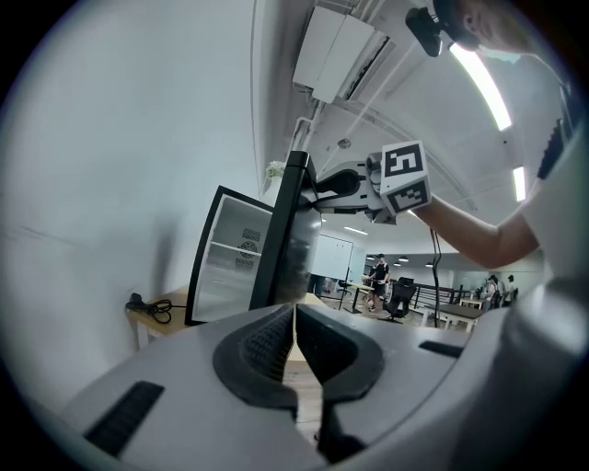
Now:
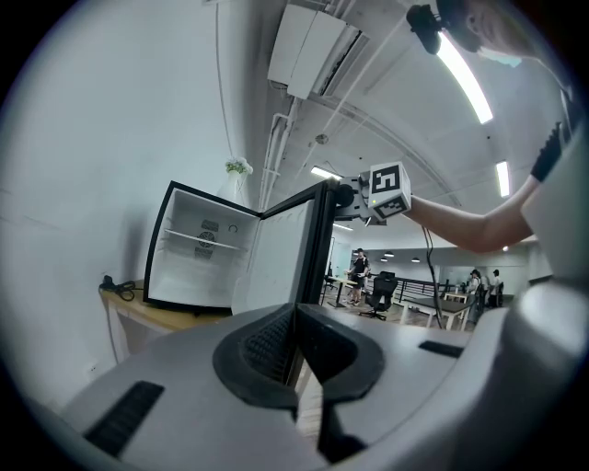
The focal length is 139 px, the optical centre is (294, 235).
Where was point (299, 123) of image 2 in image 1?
[318, 127]
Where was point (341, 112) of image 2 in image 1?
[363, 117]
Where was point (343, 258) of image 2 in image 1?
[357, 262]
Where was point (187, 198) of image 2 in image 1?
[234, 205]
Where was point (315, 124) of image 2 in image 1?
[335, 128]
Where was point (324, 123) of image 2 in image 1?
[346, 128]
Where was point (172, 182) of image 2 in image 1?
[221, 188]
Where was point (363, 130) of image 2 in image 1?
[382, 134]
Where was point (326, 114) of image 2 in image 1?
[347, 118]
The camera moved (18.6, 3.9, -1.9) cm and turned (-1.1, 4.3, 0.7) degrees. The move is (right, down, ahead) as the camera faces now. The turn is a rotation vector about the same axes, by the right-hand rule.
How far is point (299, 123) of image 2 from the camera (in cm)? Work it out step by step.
Same point in image 1: (318, 127)
Lens distortion: too large to triangulate
Depth ≈ 242.0 cm
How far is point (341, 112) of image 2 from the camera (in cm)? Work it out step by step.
Same point in image 1: (363, 117)
Lens distortion: too large to triangulate
Depth ≈ 179.6 cm
